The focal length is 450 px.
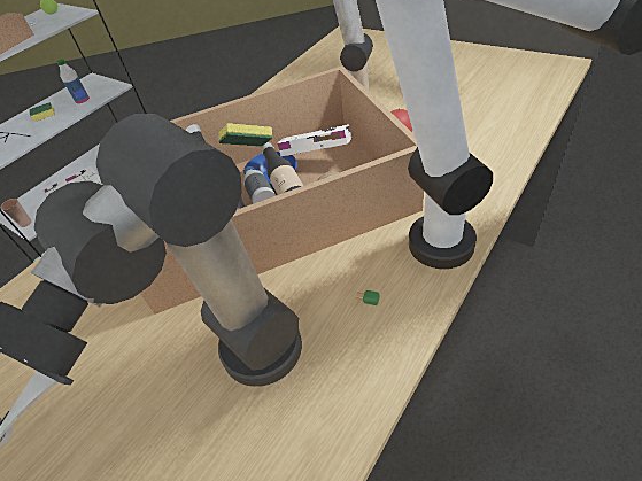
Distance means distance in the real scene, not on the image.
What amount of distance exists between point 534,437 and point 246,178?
1194 millimetres

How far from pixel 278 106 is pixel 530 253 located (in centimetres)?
131.2

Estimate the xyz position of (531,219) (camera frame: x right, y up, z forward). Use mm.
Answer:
(847, 84, 1820)

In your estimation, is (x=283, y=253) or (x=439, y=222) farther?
(x=283, y=253)

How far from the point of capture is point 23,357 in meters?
0.468

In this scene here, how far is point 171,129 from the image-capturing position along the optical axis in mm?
470

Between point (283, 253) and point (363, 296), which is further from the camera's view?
point (283, 253)

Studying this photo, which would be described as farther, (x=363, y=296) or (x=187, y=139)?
(x=363, y=296)

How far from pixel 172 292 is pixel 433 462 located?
101.6 centimetres

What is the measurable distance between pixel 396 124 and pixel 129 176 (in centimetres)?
61.7

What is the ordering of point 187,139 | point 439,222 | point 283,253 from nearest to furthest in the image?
1. point 187,139
2. point 439,222
3. point 283,253

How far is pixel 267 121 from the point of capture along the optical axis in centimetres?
112.9

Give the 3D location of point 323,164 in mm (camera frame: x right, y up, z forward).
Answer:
(5, 192, 1131)

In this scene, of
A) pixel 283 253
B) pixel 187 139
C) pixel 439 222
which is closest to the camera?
pixel 187 139

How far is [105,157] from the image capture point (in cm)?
47.0

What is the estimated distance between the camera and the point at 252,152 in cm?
117.2

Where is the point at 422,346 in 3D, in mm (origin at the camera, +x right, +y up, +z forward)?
(172, -179, 763)

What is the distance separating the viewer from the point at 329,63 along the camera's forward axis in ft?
4.945

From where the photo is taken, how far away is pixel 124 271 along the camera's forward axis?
0.519m

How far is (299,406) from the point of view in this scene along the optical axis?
28.18 inches

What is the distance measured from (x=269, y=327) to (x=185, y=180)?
0.305 metres

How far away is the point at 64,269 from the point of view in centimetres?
48.7

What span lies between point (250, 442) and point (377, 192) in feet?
1.659
